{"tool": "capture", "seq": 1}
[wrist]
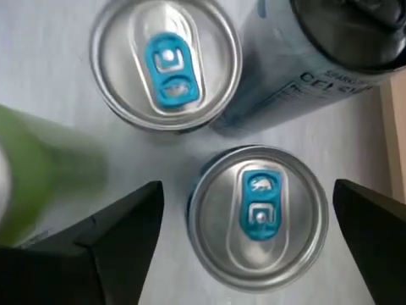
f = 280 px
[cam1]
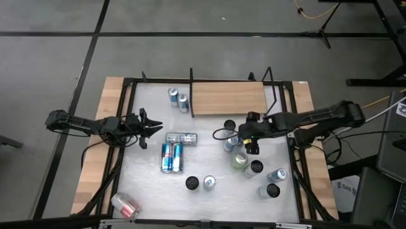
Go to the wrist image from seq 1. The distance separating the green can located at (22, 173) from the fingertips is 3.4 inches.
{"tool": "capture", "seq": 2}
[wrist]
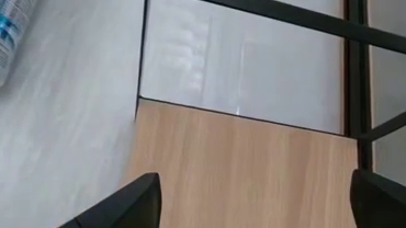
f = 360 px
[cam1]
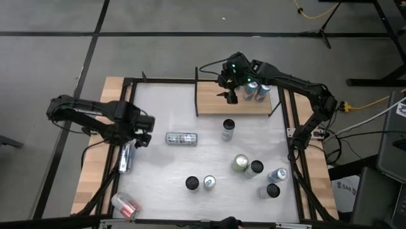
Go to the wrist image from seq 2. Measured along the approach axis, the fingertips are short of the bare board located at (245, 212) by 5.6 inches.
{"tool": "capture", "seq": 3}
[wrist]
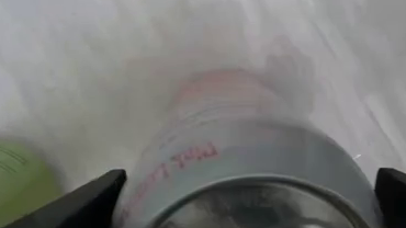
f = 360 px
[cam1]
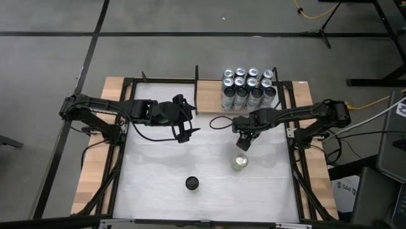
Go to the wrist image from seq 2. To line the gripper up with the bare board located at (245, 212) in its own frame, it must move 3.9 inches down.
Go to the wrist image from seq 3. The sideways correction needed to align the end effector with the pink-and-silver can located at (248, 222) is 0.2 inches left.
